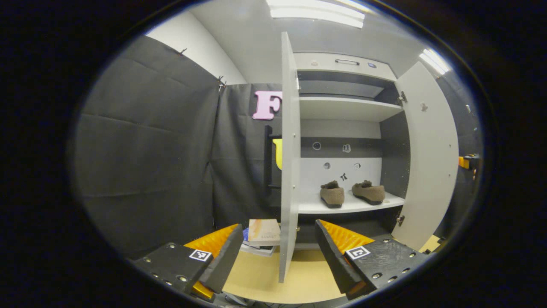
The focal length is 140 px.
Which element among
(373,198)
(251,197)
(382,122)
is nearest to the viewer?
(373,198)

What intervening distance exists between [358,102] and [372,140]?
332 mm

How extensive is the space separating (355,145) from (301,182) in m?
0.389

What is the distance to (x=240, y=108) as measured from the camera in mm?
1117

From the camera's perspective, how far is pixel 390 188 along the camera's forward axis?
21.11 inches

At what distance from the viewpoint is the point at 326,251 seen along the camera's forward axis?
0.097 metres

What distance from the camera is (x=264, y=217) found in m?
1.057

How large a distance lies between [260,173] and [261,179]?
51 mm

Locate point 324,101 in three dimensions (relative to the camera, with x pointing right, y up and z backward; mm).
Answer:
(198, 247, -486)

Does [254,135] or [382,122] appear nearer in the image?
[382,122]

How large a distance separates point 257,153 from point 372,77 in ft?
3.204

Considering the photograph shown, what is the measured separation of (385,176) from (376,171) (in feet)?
0.231

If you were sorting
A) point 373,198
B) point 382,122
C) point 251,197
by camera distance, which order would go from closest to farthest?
point 373,198 < point 382,122 < point 251,197

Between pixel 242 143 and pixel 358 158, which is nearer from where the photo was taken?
pixel 358 158

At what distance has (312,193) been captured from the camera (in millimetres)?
699

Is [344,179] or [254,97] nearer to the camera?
[344,179]

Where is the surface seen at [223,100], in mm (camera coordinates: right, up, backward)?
(-483, 582, -1116)

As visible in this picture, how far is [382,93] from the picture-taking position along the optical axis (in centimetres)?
49.6

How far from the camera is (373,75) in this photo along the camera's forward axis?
14.92 inches

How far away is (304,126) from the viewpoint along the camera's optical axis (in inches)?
29.07

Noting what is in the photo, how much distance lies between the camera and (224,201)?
1.104m

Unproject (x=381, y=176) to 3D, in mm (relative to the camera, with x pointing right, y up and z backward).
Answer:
(628, -139, -622)

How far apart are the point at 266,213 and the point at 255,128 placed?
2.648 ft
